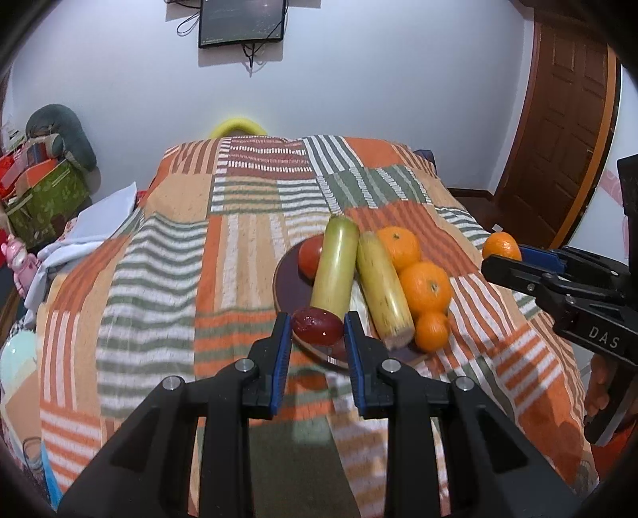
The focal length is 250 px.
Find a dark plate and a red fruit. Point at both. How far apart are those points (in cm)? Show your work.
Dark plate: at (291, 288), depth: about 24.8 cm
Red fruit: at (311, 247), depth: about 25.1 cm
Offset across the image: about 4.7 cm
Depth offset = 25.1 - 24.8 = 0.3 cm
Distance = sqrt(offset across the image^2 + depth offset^2) = sqrt(4.7^2 + 0.3^2) = 4.7 cm
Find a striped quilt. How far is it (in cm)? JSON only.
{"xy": [176, 294], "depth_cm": 23.7}
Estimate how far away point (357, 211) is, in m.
0.397
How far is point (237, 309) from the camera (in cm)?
23.1
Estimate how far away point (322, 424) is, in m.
0.162
